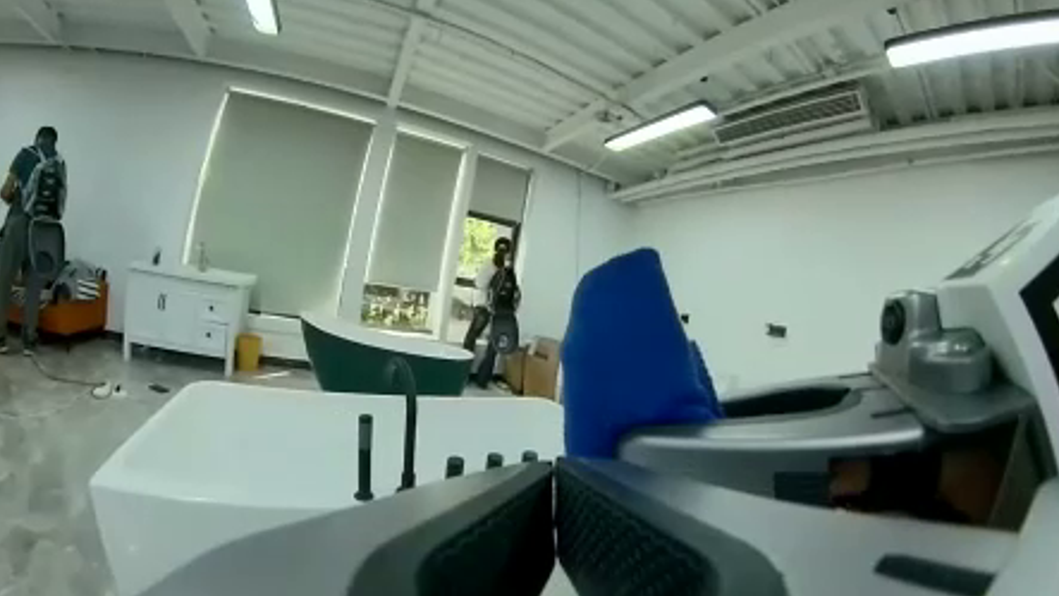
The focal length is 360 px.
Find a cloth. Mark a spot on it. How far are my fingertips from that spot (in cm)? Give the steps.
Where the fingertips would meet: at (577, 448), depth ≈ 11.0 cm
Cloth: at (629, 350), depth ≈ 13.2 cm
Ahead = object depth - fingertip depth = 13.2 - 11.0 = 2.2 cm
Right of the fingertips ≈ 2.1 cm
Down from the fingertips ≈ -2.8 cm
Straight-line distance = sqrt(ahead^2 + right^2 + down^2) = sqrt(2.2^2 + 2.1^2 + (-2.8)^2) = 4.1 cm
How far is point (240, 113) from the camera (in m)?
2.58
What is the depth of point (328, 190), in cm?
312.7
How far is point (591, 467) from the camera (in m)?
0.10
